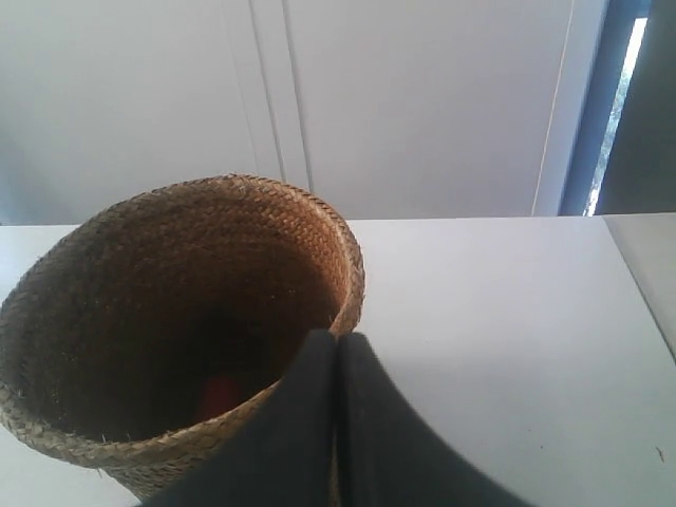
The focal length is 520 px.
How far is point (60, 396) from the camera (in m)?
0.38
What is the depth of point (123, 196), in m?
1.31
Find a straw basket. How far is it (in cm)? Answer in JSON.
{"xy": [201, 275], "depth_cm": 51.6}
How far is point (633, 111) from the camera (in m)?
0.98
